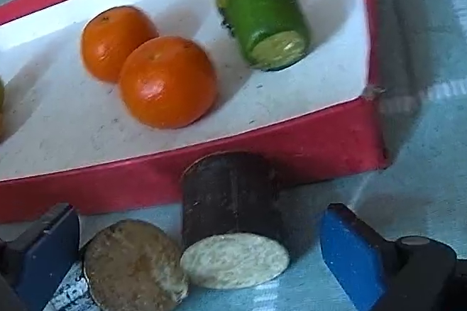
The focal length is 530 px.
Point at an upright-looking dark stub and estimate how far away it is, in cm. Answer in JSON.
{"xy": [232, 204], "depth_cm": 15.4}
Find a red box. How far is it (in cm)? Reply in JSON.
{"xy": [282, 162], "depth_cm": 17.5}
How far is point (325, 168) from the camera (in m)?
0.177
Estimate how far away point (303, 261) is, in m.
0.162
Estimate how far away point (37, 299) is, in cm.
10.6
